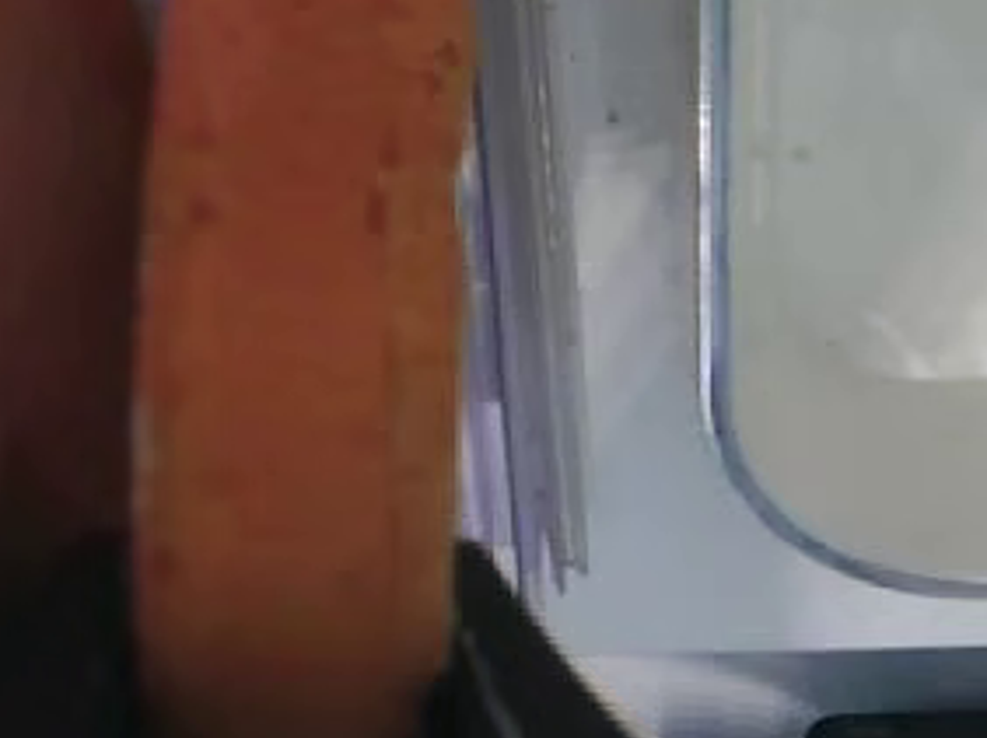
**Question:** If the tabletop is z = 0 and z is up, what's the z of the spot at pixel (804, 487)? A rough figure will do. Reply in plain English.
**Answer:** It's 2 centimeters up.

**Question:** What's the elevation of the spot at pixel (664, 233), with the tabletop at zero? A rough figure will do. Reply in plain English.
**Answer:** Its height is 0 centimeters.

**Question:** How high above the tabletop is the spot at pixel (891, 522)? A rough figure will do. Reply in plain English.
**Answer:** It's 2 centimeters up.

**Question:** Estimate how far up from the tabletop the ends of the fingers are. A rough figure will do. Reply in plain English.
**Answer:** The tips are 7 centimeters up.

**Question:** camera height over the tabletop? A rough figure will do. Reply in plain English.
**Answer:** It's 16 centimeters up.

